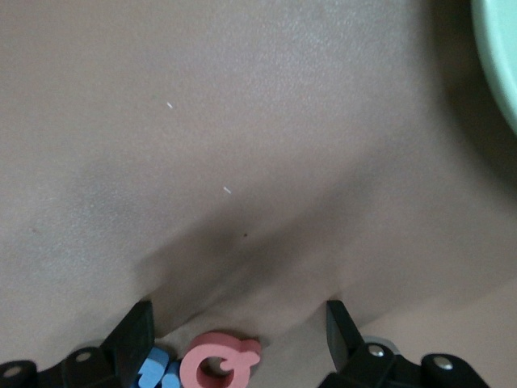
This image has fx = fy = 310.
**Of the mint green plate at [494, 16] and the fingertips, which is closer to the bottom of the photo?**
the fingertips

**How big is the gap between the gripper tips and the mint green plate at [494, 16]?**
about 15.8 cm

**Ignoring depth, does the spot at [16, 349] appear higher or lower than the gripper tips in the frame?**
lower

